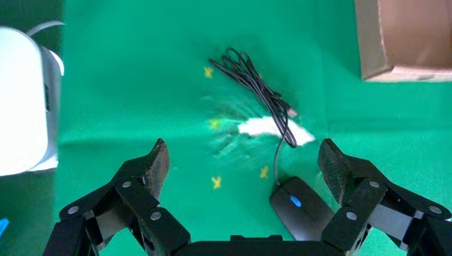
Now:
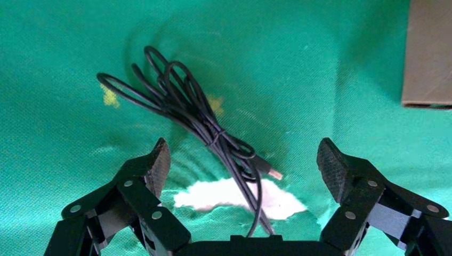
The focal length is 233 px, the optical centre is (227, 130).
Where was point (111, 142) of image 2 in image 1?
[207, 95]
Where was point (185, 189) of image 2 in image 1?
[244, 121]
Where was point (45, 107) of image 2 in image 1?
[177, 77]
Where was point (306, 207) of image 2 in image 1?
[313, 137]
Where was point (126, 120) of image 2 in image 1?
[215, 84]
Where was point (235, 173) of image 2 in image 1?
[271, 112]
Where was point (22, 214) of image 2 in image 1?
[163, 131]
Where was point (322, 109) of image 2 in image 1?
[316, 80]
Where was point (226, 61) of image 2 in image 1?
[263, 56]
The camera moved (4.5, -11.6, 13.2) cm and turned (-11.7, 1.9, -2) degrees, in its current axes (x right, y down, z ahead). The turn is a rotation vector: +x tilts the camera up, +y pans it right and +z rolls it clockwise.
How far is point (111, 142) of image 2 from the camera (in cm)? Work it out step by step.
Same point in image 1: (207, 95)
Lens distortion: small
With the camera's turn undone = (207, 95) rotated by (11.7, -1.9, 2) degrees = (200, 43)
Parallax in y = 43 - 142 = -99 px
Pixels from centre = 43 - 130 = -87 px
Depth = (focal length * move down - pixels from centre * move ahead) / parallax = (233 * (-11.6) - (-87) * 13.2) / (-99) = (-2702.8 - (-1148.4)) / (-99) = -1554.4 / (-99) = 15.7 cm
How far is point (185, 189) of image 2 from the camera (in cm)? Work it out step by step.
Same point in image 1: (244, 121)
Lens distortion: small
With the camera's turn undone = (244, 121) rotated by (11.7, -1.9, 2) degrees = (238, 73)
Parallax in y = 73 - 189 = -116 px
Pixels from centre = 73 - 130 = -57 px
Depth = (focal length * move down - pixels from centre * move ahead) / parallax = (233 * (-11.6) - (-57) * 13.2) / (-116) = (-2702.8 - (-752.4)) / (-116) = -1950.4 / (-116) = 16.8 cm
